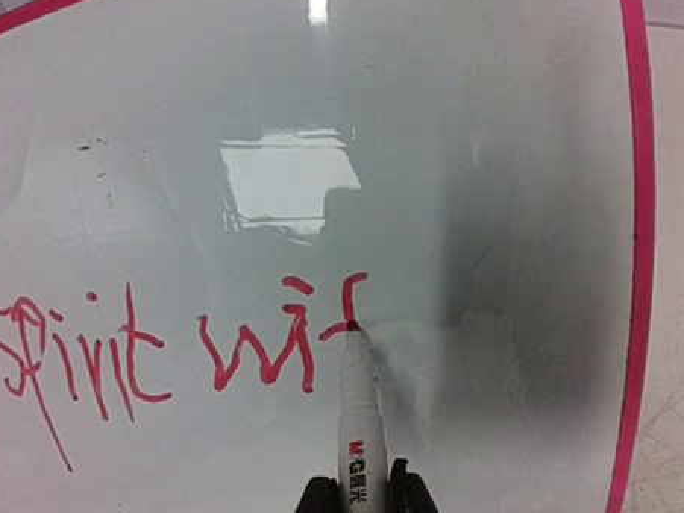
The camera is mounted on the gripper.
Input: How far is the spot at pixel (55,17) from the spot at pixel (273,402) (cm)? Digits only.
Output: 13.5
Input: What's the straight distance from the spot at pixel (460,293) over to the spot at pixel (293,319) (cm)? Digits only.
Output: 4.7
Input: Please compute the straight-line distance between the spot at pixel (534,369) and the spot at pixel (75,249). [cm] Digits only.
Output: 14.5
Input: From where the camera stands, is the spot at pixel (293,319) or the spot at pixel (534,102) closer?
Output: spot at pixel (534,102)
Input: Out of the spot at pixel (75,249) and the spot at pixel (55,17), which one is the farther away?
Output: spot at pixel (75,249)
